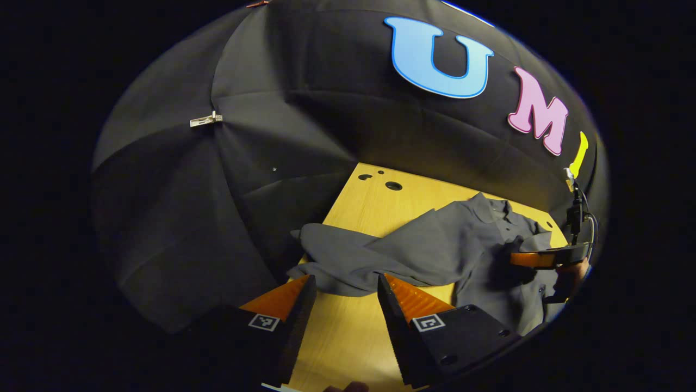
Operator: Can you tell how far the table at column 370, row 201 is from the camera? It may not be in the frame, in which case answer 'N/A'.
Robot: ~0.445 m
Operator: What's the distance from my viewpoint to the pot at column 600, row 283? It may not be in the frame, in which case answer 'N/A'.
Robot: N/A
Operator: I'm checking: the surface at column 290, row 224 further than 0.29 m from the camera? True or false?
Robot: True
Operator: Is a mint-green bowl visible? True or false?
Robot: False
